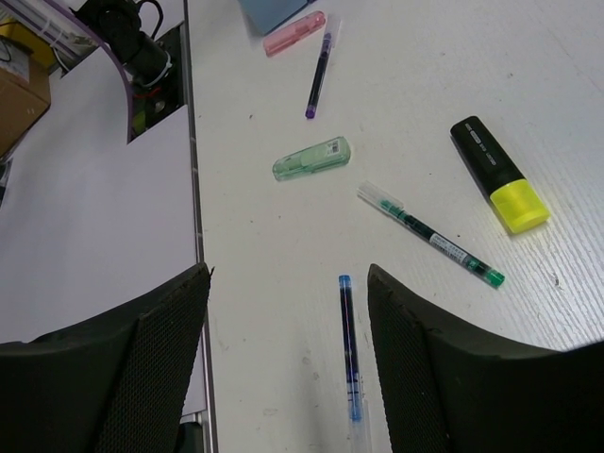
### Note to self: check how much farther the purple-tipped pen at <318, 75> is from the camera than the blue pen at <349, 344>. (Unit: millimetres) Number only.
124

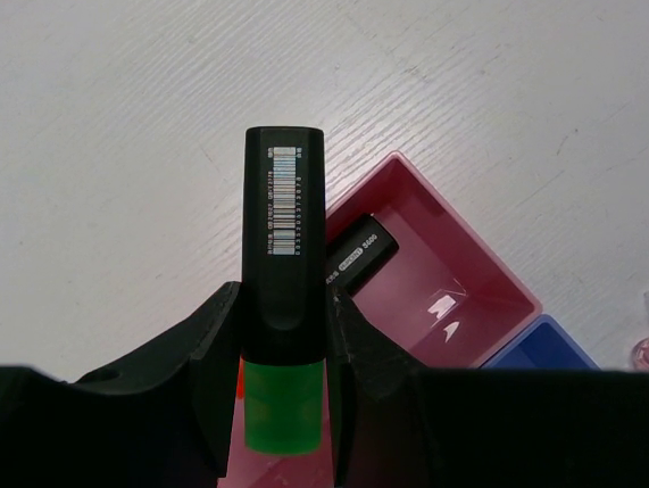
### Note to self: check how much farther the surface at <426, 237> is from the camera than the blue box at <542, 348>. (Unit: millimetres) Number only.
37

